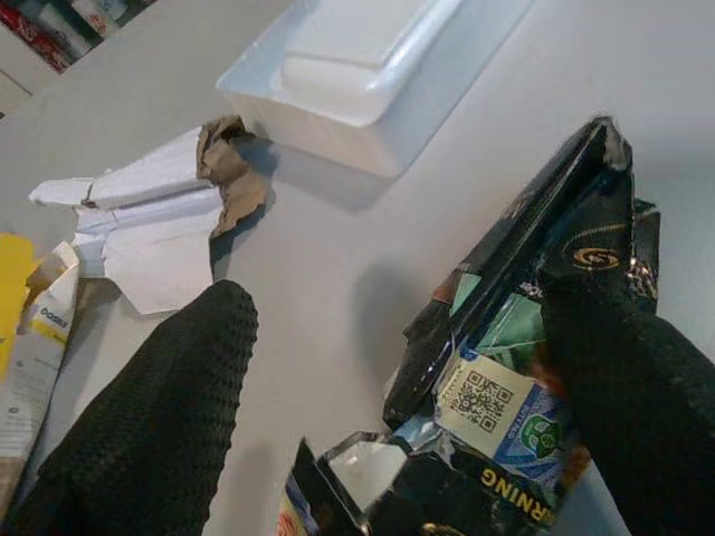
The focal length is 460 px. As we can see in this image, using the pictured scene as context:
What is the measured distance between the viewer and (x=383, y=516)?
8.3cm

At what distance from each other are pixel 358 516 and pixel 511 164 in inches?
4.84

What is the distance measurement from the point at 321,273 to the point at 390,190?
0.138ft

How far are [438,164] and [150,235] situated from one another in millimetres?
128

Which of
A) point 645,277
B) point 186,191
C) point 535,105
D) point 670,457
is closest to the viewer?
point 670,457

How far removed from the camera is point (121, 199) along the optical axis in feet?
0.662

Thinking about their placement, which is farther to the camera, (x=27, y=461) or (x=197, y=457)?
(x=27, y=461)

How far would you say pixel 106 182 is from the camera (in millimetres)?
204

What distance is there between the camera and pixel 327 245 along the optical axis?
0.178m

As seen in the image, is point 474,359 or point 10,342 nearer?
point 474,359

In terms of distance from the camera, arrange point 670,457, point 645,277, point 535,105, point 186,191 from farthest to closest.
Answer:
point 186,191 > point 535,105 > point 645,277 > point 670,457

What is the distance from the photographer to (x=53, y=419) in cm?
20.0

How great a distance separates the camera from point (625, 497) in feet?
0.229

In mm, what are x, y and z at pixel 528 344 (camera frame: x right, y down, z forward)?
(37, 17, 101)

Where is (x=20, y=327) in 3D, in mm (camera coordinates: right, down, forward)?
(-144, 26, 189)

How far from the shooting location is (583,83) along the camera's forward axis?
0.162 m

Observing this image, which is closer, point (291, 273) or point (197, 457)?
point (197, 457)

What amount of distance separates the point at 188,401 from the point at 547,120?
0.149 m

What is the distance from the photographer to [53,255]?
0.205 m

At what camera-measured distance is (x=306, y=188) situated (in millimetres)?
201

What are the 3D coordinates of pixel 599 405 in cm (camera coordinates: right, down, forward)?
(4.0, 2.3, 7.6)

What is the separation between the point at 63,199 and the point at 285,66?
0.119 meters

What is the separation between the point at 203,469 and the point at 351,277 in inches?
3.95
